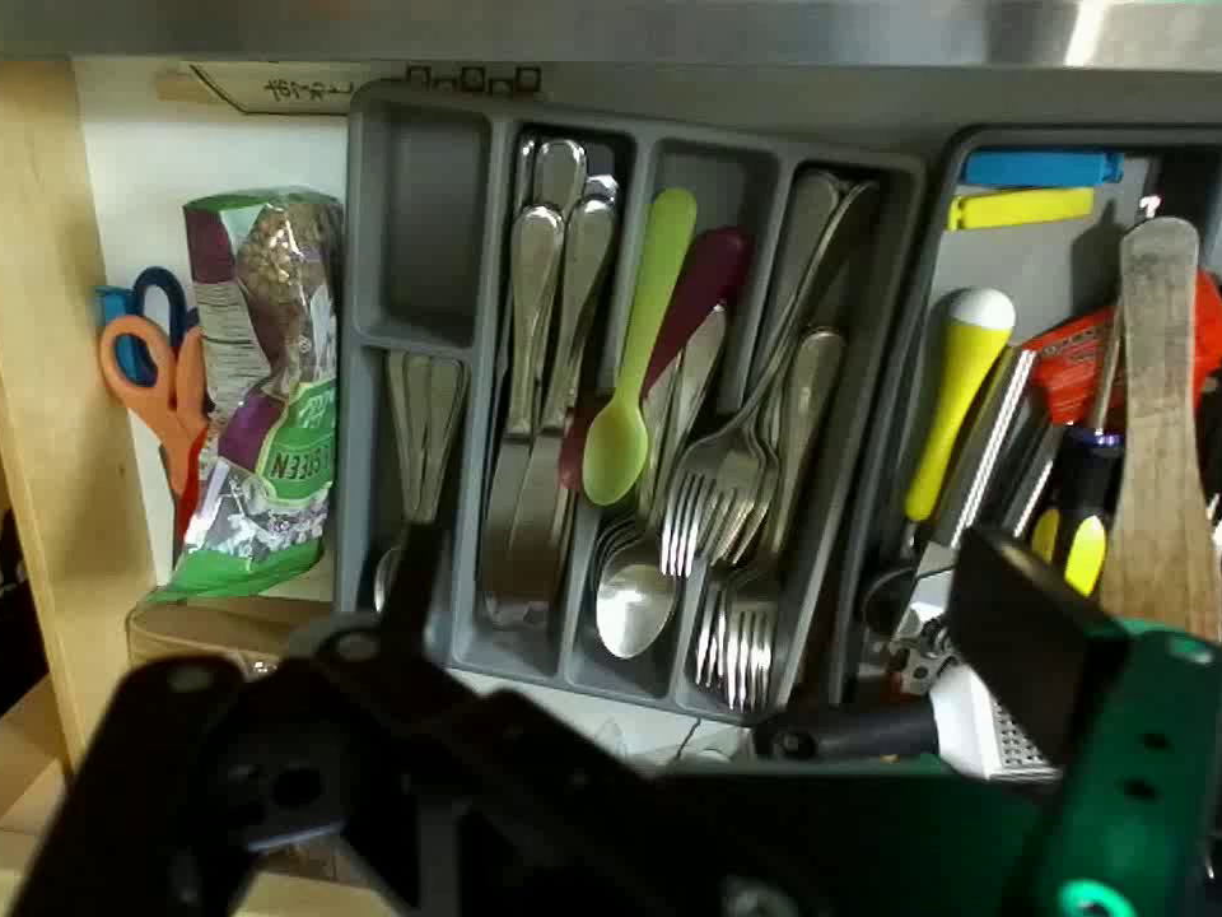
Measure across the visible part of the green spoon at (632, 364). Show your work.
Actual size ≈ 15.9 cm
Edges: (604, 504), (669, 189)
Size in pixels = sqrt((669 - 604)^2 + (504 - 189)^2) = 322 px
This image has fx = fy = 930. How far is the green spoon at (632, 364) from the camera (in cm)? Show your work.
Depth = focal length * actual size / size in pixels = 930 * 15.9 / 322 = 45.9 cm
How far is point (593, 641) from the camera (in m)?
0.526
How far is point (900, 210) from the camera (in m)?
0.409
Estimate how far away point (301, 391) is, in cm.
45.3
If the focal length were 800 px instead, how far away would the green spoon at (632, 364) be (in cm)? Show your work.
Depth = focal length * actual size / size in pixels = 800 * 15.9 / 322 = 39.5 cm
